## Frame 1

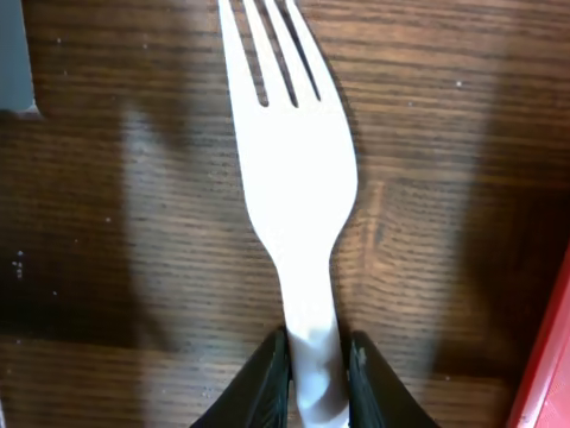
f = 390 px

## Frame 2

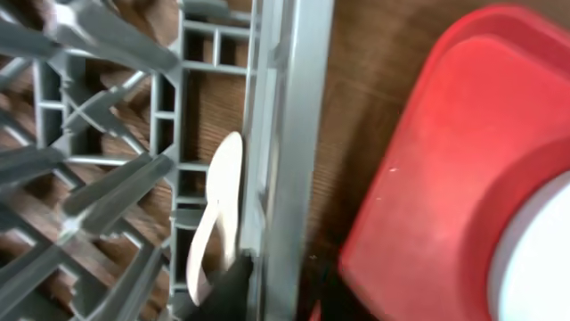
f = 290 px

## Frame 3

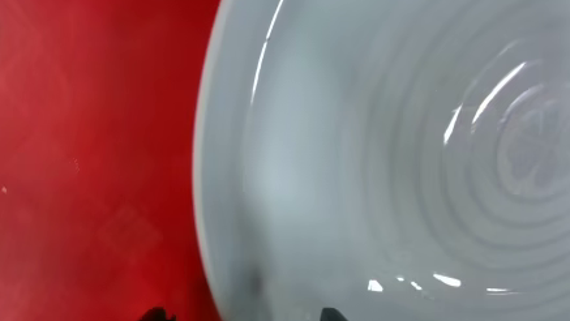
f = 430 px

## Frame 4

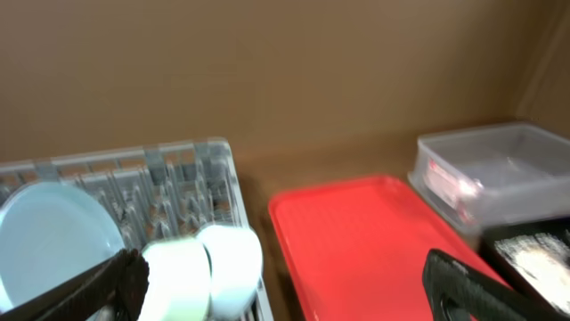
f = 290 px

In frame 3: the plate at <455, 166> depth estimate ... 4.5 inches
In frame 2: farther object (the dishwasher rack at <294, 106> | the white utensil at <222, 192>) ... the white utensil
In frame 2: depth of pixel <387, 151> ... 7.4 inches
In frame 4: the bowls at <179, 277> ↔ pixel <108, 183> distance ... 11.8 inches
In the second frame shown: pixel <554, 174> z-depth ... 8.4 inches
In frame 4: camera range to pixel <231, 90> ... 25.2 inches
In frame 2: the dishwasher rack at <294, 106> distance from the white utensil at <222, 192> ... 3.0 inches
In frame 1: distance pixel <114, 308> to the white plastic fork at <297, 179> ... 2.2 inches
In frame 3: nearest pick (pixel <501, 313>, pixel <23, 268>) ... pixel <23, 268>
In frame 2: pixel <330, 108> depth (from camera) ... 7.0 inches
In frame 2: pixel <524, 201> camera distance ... 8.4 inches
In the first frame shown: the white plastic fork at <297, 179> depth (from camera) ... 3.4 inches
